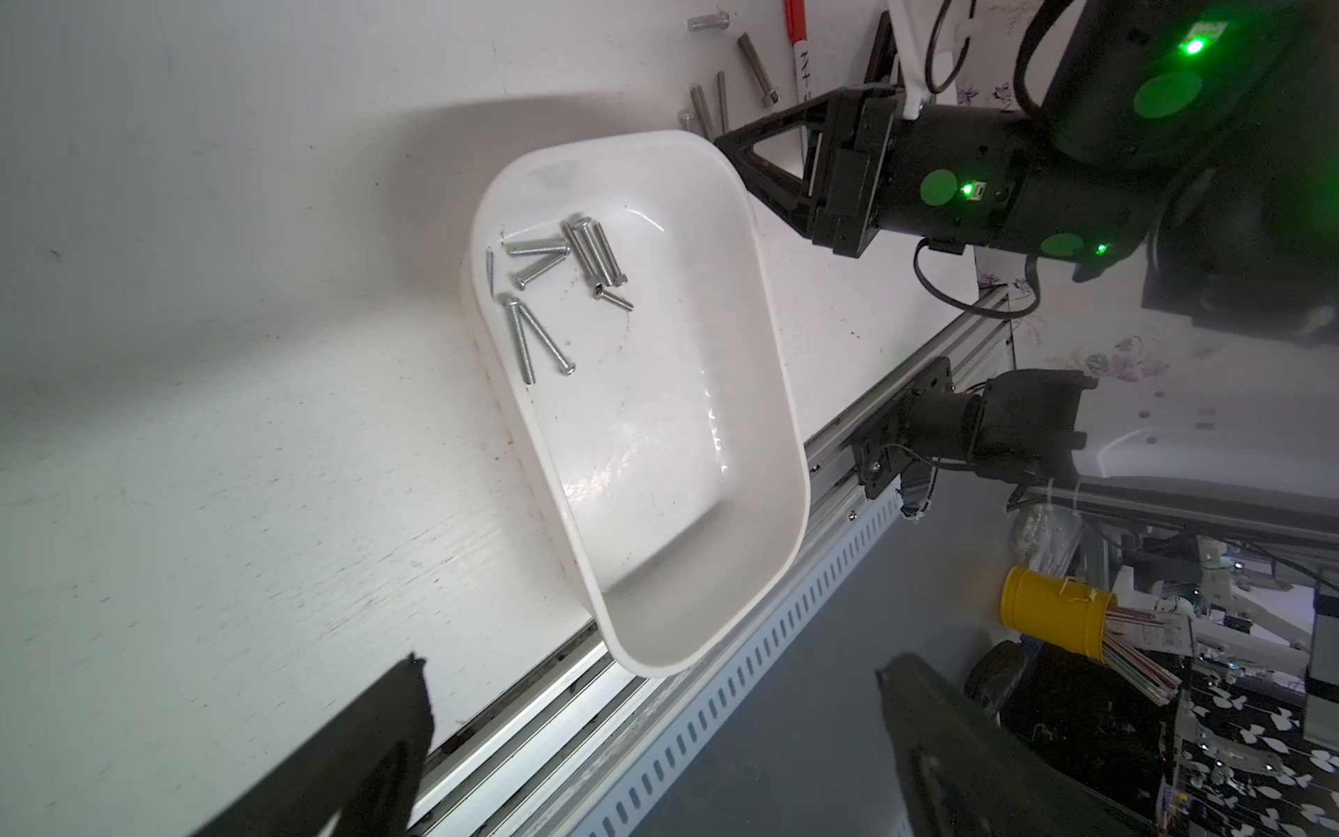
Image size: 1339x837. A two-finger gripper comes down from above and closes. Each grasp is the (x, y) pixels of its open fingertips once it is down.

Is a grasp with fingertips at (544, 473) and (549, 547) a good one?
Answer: No

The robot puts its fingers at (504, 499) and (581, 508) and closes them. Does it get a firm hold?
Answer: No

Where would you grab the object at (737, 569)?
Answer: [[505, 488], [558, 460]]

